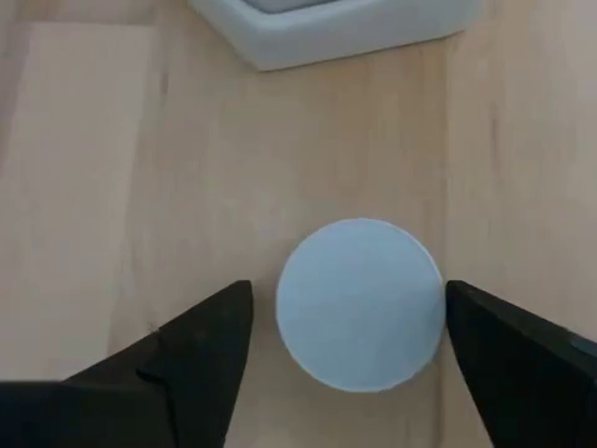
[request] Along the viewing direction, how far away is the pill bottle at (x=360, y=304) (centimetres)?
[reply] I'd say 10.8 centimetres.
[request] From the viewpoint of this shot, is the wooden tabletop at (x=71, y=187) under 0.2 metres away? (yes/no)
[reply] Yes.
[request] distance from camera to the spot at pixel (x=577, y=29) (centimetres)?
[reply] Estimated at 12.2 centimetres.
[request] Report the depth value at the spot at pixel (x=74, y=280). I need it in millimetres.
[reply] 118 millimetres or so.
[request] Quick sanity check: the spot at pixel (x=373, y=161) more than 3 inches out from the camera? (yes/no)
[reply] Yes.
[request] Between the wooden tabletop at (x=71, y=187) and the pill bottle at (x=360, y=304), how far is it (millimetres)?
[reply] Roughly 92 millimetres.
